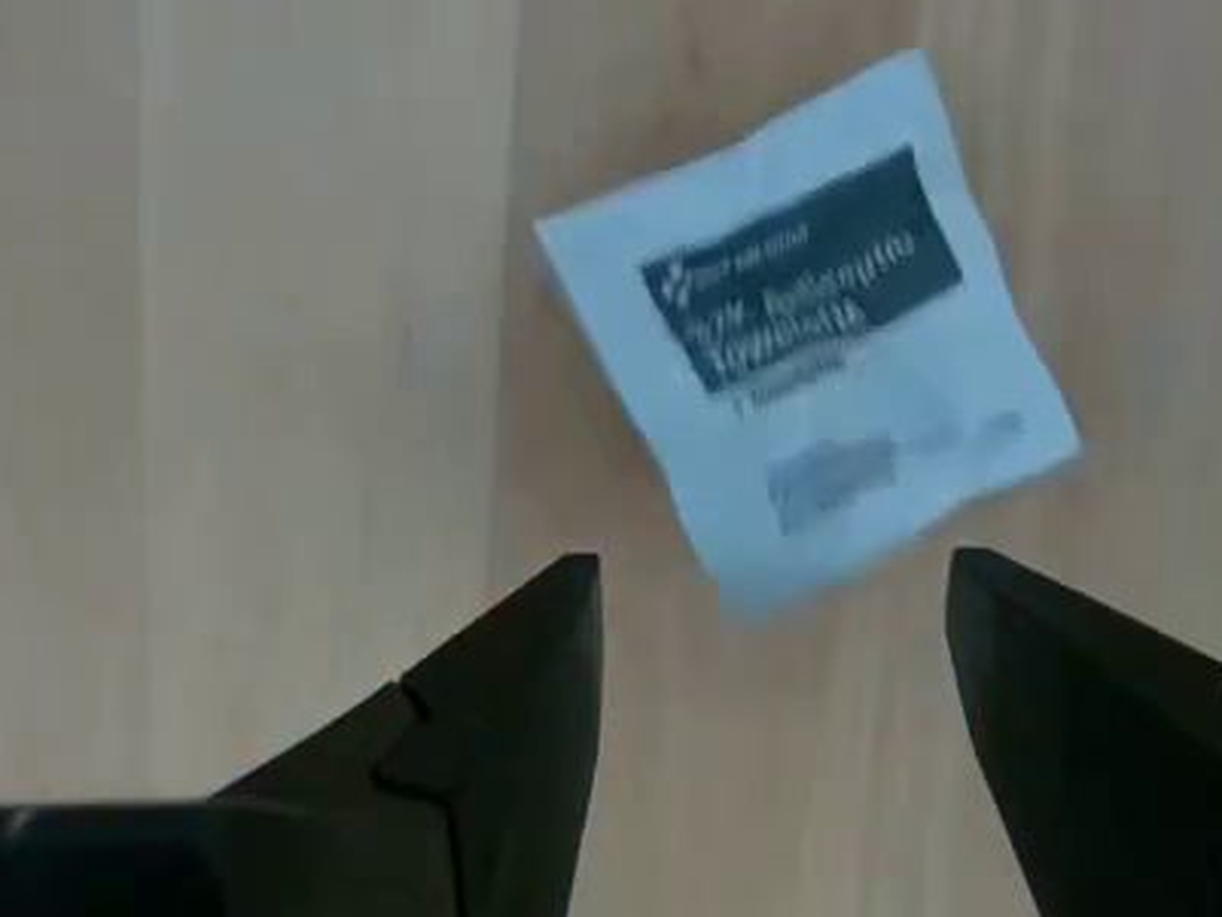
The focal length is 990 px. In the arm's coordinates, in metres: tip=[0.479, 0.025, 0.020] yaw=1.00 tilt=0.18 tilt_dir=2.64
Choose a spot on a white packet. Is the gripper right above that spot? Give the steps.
White packet: pixel (781, 278)
Spot straight below the gripper: (762, 546)
Gap right in the picture ≈ 0.001 m
Gap up in the picture ≈ 0.033 m
Picture right, in the arm's axes = (cos(yaw), sin(yaw)) = (cos(1.00), sin(1.00)) = (0.540, 0.841)
Picture up, in the arm's axes = (-sin(yaw), cos(yaw)) = (-0.841, 0.540)
Move = gap right × picture right + gap up × picture up = 0.001 × (0.540, 0.841) + 0.033 × (-0.841, 0.540) = (-0.027, 0.019) m
Target = tip + move = (0.479, 0.025) + (-0.027, 0.019) = (0.452, 0.044) m
Distance to move = √((-0.027)² + 0.019²) = 0.033 m
Lined up (within 0.02 m)? 0.033 ≥ 0.02, so no
